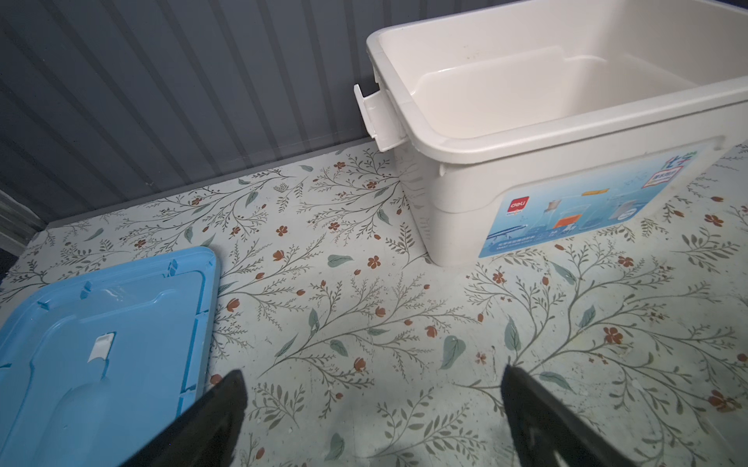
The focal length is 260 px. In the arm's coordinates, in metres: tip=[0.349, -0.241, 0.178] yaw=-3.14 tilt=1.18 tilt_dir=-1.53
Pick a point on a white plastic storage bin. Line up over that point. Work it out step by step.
White plastic storage bin: at (526, 115)
Going straight down, the gripper lands at: (392, 436)
Gap right in the picture: about 0.224 m
Gap up in the picture: about 0.357 m
Picture right, in the arm's axes = (cos(yaw), sin(yaw)) = (cos(-3.14), sin(-3.14)) = (-1.000, -0.002)
Picture up, in the arm's axes = (-sin(yaw), cos(yaw)) = (0.002, -1.000)
Move = gap right * picture right + gap up * picture up = 0.224 * (-1.000, -0.002) + 0.357 * (0.002, -1.000) = (-0.223, -0.357) m
New position = tip + move = (0.349, -0.241) + (-0.223, -0.357) = (0.126, -0.598) m
Distance to move = sqrt((-0.223)^2 + (-0.357)^2) = 0.421 m
Lined up before the move (within 0.02 m)? 0.421 >= 0.02, so no
